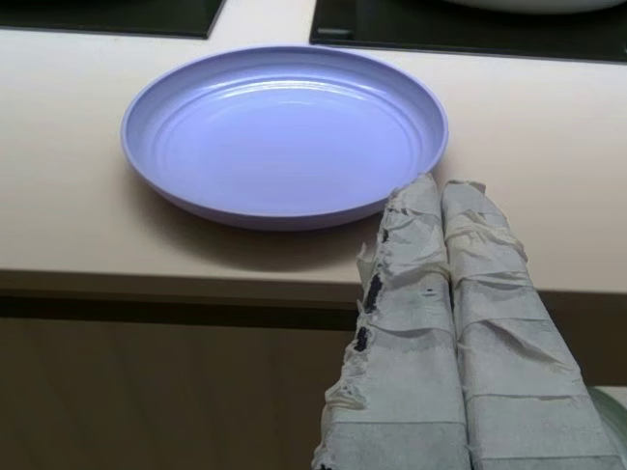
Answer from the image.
Pixel (542, 177) lies at roughly 0.395 metres from the camera.
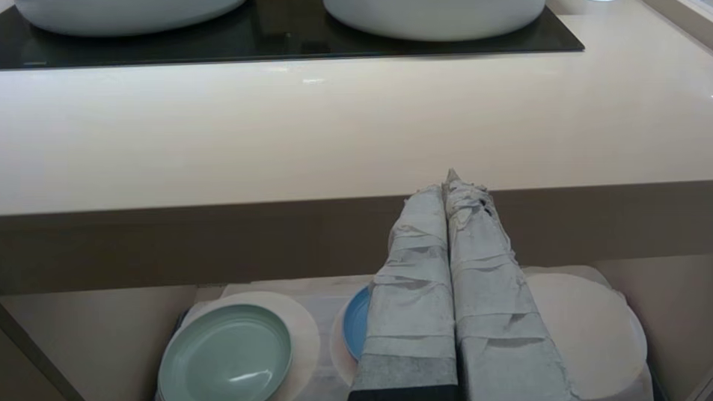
Pixel (321, 18) lies at roughly 0.684 metres from the camera.
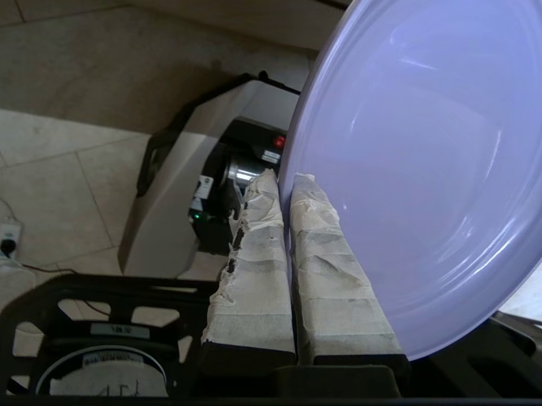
Pixel (76, 250) lies at roughly 1.136 metres from the camera.
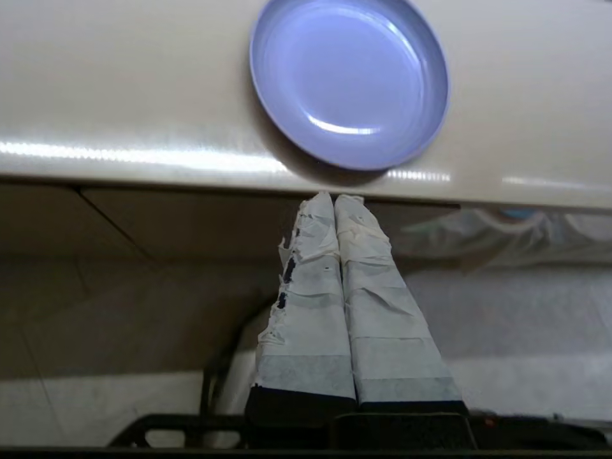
Pixel (162, 393) lies at roughly 1.141 metres from the camera.
